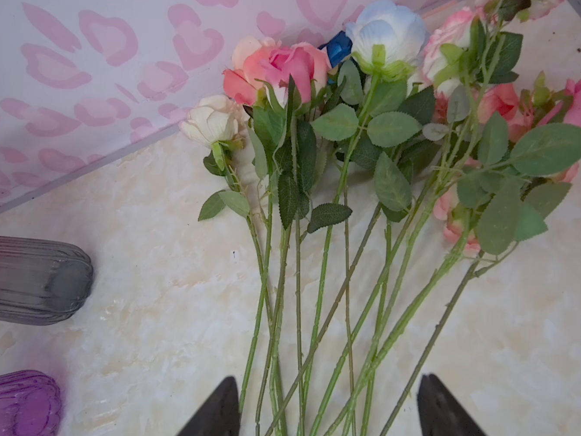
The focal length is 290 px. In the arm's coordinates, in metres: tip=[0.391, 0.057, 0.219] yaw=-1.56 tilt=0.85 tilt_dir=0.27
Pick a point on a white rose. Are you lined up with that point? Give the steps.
White rose: pixel (389, 25)
Where the gripper would land if it went straight down: (383, 358)
Offset right in the picture ≈ 0.034 m
Offset up in the picture ≈ 0.277 m
Picture right, in the arm's axes = (cos(yaw), sin(yaw)) = (cos(-1.56), sin(-1.56)) = (0.011, -1.000)
Picture up, in the arm's axes = (-sin(yaw), cos(yaw)) = (1.000, 0.011)
Move = offset right · picture right + offset up · picture up = 0.034 · (0.011, -1.000) + 0.277 · (1.000, 0.011) = (0.277, -0.031) m
New position = tip + move = (0.391, 0.057) + (0.277, -0.031) = (0.668, 0.026) m
Distance to move = √(0.277² + (-0.031)²) = 0.279 m
Lined up (within 0.02 m)? 0.279 ≥ 0.02, so no
